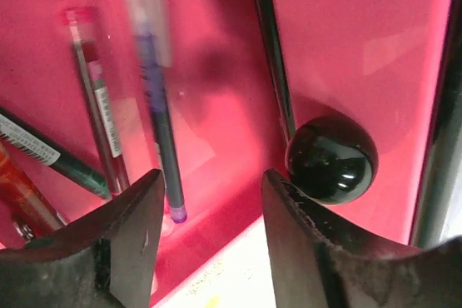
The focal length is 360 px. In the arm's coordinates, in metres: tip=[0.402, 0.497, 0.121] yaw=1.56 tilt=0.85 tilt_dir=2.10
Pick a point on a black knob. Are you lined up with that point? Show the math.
Black knob: pixel (330, 159)
Going straight down, the gripper lands at: (172, 151)
Gap right in the image ≈ 0.008 m
Gap up in the image ≈ 0.024 m, ignoring height (the point only appears below the landing spot because of the viewpoint)
Image right, in the arm's axes = (cos(yaw), sin(yaw)) = (cos(1.56), sin(1.56)) = (0.011, 1.000)
Image up, in the arm's axes = (-sin(yaw), cos(yaw)) = (-1.000, 0.011)
Move = gap right × image right + gap up × image up = 0.008 × (0.011, 1.000) + 0.024 × (-1.000, 0.011) = (-0.024, 0.008) m
New position = tip + move = (0.402, 0.497) + (-0.024, 0.008) = (0.378, 0.505) m
Distance to move = √((-0.024)² + 0.008²) = 0.025 m
Lined up (within 0.02 m)? 0.025 ≥ 0.02, so no
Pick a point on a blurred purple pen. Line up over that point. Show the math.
Blurred purple pen: pixel (152, 93)
Going straight down, the gripper lands at: (172, 151)
Gap right in the image ≈ -0.005 m
Gap up in the image ≈ 0.029 m
Image right, in the arm's axes = (cos(yaw), sin(yaw)) = (cos(1.56), sin(1.56)) = (0.011, 1.000)
Image up, in the arm's axes = (-sin(yaw), cos(yaw)) = (-1.000, 0.011)
Move = gap right × image right + gap up × image up = -0.005 × (0.011, 1.000) + 0.029 × (-1.000, 0.011) = (-0.029, -0.005) m
New position = tip + move = (0.402, 0.497) + (-0.029, -0.005) = (0.373, 0.492) m
Distance to move = √((-0.029)² + (-0.005)²) = 0.029 m
Lined up to begin with (within 0.02 m)? 0.029 ≥ 0.02, so no
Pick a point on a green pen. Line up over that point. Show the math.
Green pen: pixel (36, 151)
Going straight down, the gripper lands at: (172, 151)
Gap right in the image ≈ -0.054 m
Gap up in the image ≈ 0.017 m
Image right, in the arm's axes = (cos(yaw), sin(yaw)) = (cos(1.56), sin(1.56)) = (0.011, 1.000)
Image up, in the arm's axes = (-sin(yaw), cos(yaw)) = (-1.000, 0.011)
Move = gap right × image right + gap up × image up = -0.054 × (0.011, 1.000) + 0.017 × (-1.000, 0.011) = (-0.018, -0.054) m
New position = tip + move = (0.402, 0.497) + (-0.018, -0.054) = (0.384, 0.443) m
Distance to move = √((-0.018)² + (-0.054)²) = 0.057 m
Lined up to begin with (within 0.02 m)? 0.057 ≥ 0.02, so no
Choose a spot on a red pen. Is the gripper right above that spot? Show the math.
Red pen: pixel (94, 89)
Going straight down, the gripper lands at: (172, 151)
Gap right in the image ≈ -0.027 m
Gap up in the image ≈ 0.036 m
Image right, in the arm's axes = (cos(yaw), sin(yaw)) = (cos(1.56), sin(1.56)) = (0.011, 1.000)
Image up, in the arm's axes = (-sin(yaw), cos(yaw)) = (-1.000, 0.011)
Move = gap right × image right + gap up × image up = -0.027 × (0.011, 1.000) + 0.036 × (-1.000, 0.011) = (-0.036, -0.027) m
New position = tip + move = (0.402, 0.497) + (-0.036, -0.027) = (0.366, 0.470) m
Distance to move = √((-0.036)² + (-0.027)²) = 0.045 m
Lined up (within 0.02 m)? 0.045 ≥ 0.02, so no
